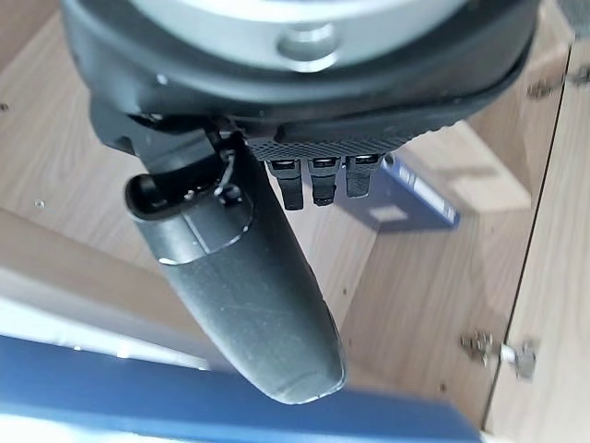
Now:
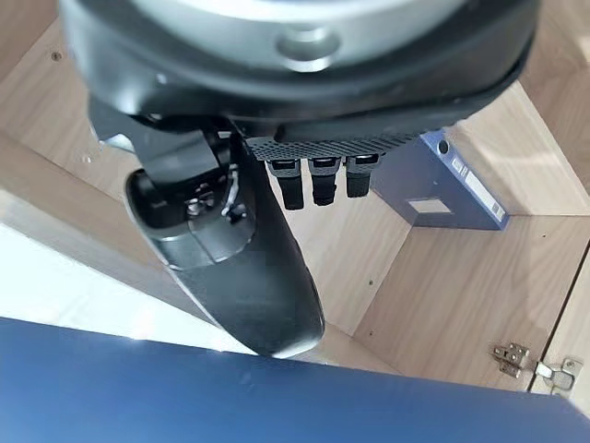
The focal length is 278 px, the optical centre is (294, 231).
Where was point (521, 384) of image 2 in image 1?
[490, 370]
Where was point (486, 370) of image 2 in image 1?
[458, 360]
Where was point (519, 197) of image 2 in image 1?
[465, 198]
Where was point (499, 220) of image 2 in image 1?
[451, 220]
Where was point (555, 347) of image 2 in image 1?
[515, 330]
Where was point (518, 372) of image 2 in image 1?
[485, 358]
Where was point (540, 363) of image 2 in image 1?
[504, 346]
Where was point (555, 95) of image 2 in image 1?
hidden
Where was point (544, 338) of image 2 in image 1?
[504, 323]
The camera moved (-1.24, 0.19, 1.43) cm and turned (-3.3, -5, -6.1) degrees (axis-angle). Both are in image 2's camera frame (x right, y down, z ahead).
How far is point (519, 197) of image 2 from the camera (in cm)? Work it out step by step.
Match in image 1: (465, 198)
Lens distortion: small
With the camera's turn undone = (465, 198) rotated by (3.3, 5, 6.1) degrees = (505, 200)
Disparity in x = 505 - 519 = -14 px
Pixels from centre = 505 - 294 = 211 px
Depth = (focal length · move right - pixels from centre · move ahead) / disparity = (278 · (-1.24) - 211 · 1.43) / (-14) = (-344.72 - 301.73) / (-14) = -646.45 / (-14) = 46.2 cm
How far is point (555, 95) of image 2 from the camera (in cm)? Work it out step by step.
Match in image 1: hidden, so can't triangulate
Estimated depth ≈ 55.5 cm
